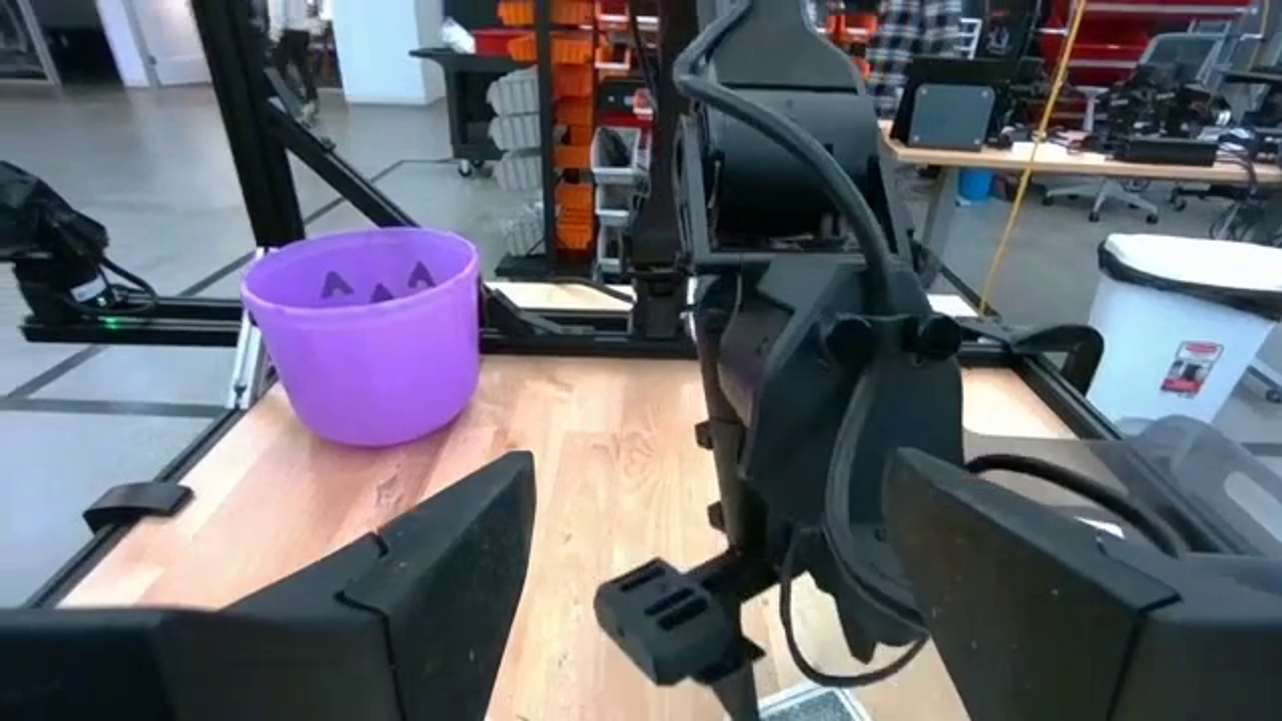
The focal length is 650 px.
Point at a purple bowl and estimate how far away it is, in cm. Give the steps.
Pixel: (365, 331)
Endpoints: (263, 337), (477, 337)
Span in the image = 477 − 263 = 214 px
Physical span ≈ 15.1 cm
Depth = focal length × physical span ÷ span in the image = 650 × 15.1 ÷ 214 = 45.9 cm
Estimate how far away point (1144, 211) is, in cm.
434.3
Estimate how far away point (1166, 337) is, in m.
1.80
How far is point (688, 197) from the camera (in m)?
0.23
